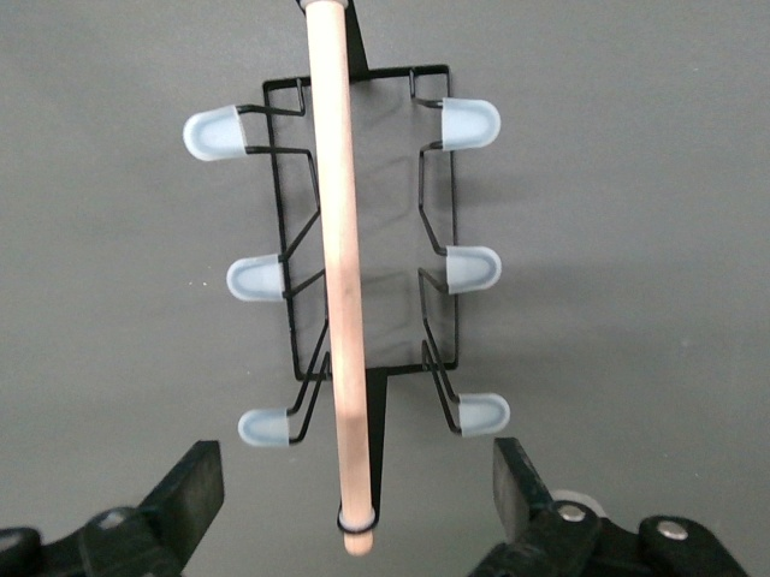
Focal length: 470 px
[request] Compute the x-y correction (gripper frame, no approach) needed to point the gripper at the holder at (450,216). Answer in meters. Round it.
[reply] right by 0.06 meters, up by 0.10 meters
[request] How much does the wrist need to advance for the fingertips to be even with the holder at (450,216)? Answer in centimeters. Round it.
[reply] approx. 20 centimeters
